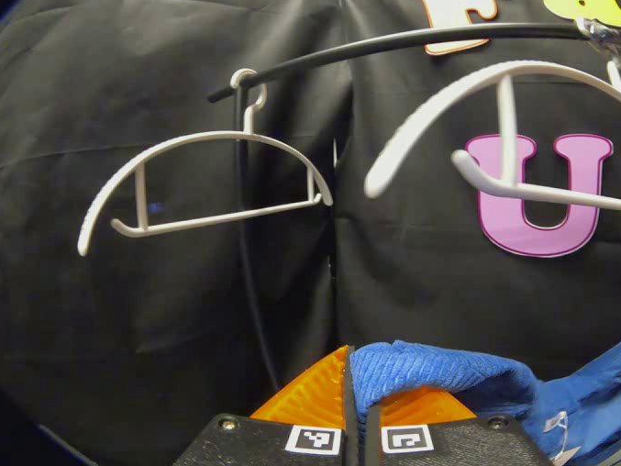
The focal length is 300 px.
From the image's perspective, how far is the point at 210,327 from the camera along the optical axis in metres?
0.460

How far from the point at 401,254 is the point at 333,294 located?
219mm

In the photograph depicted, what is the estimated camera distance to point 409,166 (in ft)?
2.048

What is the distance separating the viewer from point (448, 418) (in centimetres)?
7.1

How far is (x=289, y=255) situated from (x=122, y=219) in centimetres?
36.2

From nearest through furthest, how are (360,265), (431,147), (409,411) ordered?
(409,411) < (431,147) < (360,265)

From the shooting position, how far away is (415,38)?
0.567 ft

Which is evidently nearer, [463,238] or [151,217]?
[151,217]

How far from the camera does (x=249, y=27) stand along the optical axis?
477 millimetres

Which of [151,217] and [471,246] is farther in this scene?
[471,246]

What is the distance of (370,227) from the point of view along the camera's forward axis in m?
0.706

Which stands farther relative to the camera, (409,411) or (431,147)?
(431,147)

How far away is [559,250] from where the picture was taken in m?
0.421

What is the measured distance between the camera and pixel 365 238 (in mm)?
717

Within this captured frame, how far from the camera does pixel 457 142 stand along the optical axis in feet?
1.777

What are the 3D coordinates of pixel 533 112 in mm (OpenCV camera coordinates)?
(435, -273, 411)

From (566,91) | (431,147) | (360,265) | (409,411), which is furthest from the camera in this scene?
(360,265)

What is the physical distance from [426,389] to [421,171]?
23.46 inches

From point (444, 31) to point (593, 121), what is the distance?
458mm

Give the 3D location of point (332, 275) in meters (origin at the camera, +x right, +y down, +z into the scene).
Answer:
(0.055, 0.126, 0.752)

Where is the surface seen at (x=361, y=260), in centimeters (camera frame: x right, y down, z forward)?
(12.8, 7.8, 72.6)

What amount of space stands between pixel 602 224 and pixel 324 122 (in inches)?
26.04

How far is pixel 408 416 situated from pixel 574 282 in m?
0.588
